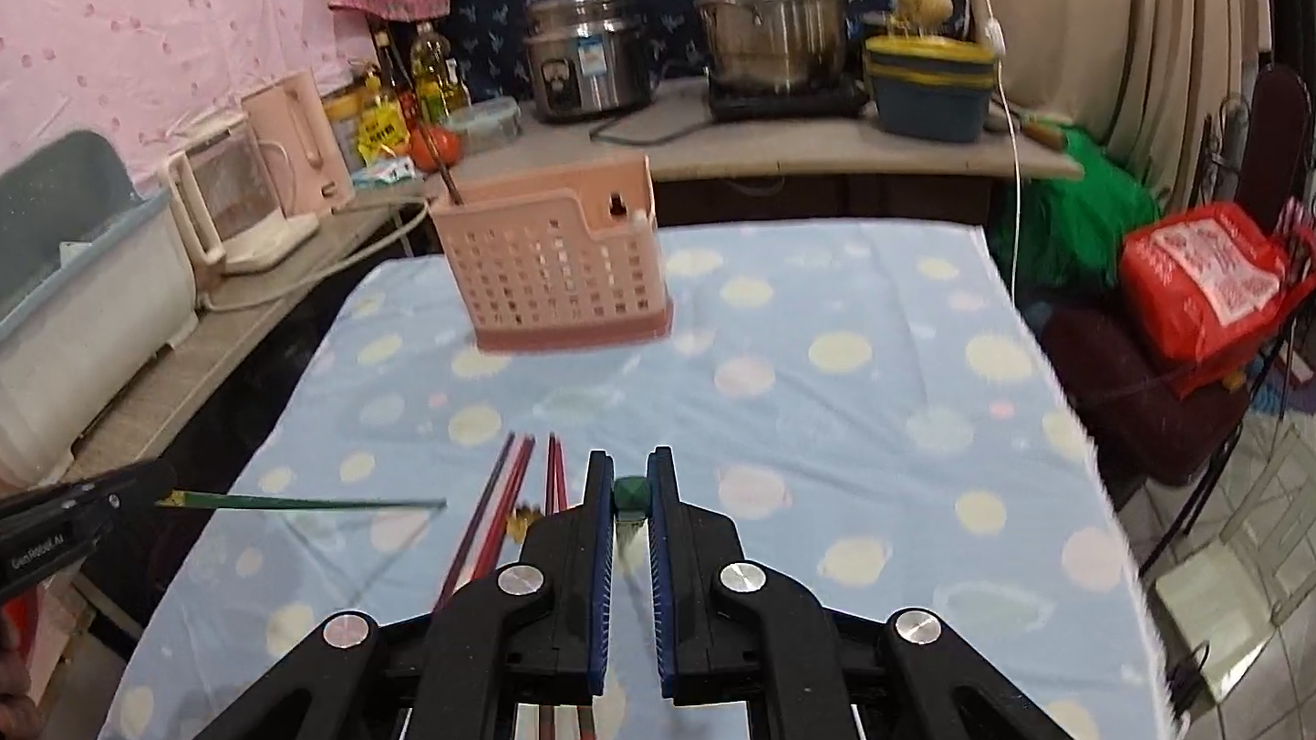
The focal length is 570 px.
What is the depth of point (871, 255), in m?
0.55
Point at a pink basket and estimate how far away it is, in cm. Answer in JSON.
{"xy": [554, 255], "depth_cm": 45.4}
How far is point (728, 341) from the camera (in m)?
0.47
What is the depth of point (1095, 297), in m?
0.77
